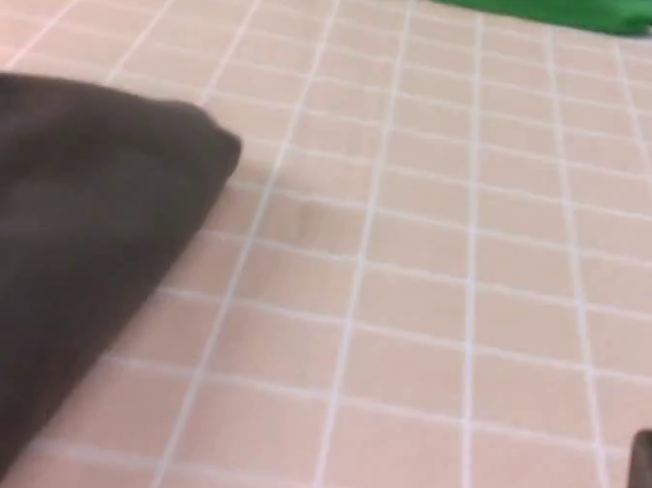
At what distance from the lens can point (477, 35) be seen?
602 mm

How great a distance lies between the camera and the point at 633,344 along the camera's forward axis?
1.175 ft

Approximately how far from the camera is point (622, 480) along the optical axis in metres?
0.299

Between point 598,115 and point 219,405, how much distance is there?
1.081ft

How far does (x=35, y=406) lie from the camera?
292 millimetres

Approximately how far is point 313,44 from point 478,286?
24.0 centimetres

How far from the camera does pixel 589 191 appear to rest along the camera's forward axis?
0.456 metres

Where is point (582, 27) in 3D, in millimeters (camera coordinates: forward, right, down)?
(634, 187, -159)

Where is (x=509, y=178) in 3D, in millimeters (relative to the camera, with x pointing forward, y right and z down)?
(456, 96, -35)

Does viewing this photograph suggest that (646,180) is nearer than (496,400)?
No

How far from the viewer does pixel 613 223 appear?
43.4 centimetres

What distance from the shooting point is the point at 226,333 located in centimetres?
33.6

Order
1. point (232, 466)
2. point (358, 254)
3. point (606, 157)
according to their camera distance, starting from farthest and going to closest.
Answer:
1. point (606, 157)
2. point (358, 254)
3. point (232, 466)

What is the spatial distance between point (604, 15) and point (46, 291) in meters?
0.469

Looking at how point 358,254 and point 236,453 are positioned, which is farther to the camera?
point 358,254

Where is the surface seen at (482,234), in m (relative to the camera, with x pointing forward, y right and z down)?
(0.409, 0.073, -0.005)

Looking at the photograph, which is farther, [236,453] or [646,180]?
[646,180]

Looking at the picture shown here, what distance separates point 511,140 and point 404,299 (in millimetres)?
165

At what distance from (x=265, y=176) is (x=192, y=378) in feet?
0.449

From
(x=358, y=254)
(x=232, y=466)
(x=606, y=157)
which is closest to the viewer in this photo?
(x=232, y=466)

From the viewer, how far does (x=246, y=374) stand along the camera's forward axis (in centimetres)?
32.1

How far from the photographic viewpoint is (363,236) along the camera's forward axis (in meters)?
0.397

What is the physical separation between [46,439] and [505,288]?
0.631 ft
